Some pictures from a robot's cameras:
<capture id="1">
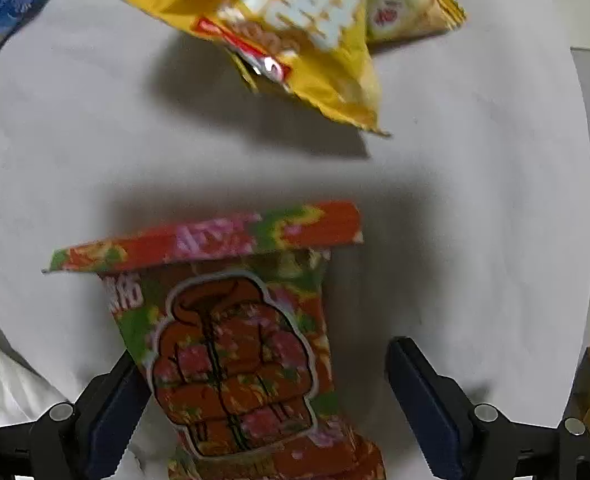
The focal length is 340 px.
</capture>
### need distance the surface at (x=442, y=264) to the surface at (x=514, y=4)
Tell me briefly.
Looks like 12.3 cm.

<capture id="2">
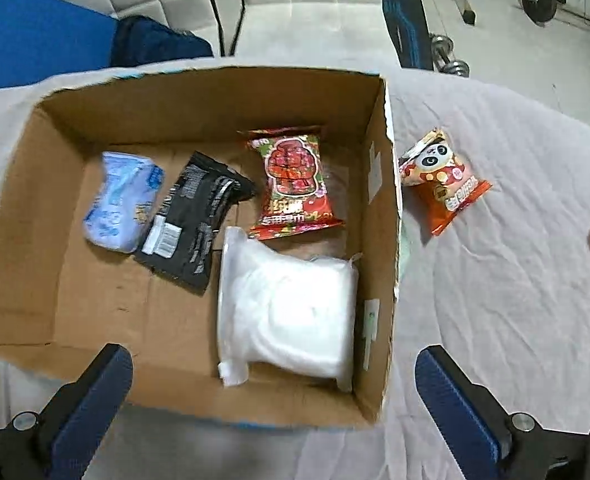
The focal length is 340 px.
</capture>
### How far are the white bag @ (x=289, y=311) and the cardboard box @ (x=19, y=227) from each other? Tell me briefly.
About 27.1 cm apart.

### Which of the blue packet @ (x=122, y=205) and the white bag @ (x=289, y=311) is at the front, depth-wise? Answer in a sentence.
It's the white bag.

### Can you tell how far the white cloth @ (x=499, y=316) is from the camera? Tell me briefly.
Roughly 29.8 cm from the viewpoint.

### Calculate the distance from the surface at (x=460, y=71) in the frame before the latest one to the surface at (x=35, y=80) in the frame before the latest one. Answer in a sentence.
That's roughly 18.7 cm.

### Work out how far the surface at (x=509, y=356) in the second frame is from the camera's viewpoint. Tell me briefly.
Somewhere near 28.7 cm.

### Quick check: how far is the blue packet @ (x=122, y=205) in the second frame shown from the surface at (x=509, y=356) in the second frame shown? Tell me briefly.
About 40.8 cm apart.

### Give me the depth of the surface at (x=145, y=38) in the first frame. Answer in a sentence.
The depth is 11.3 cm.

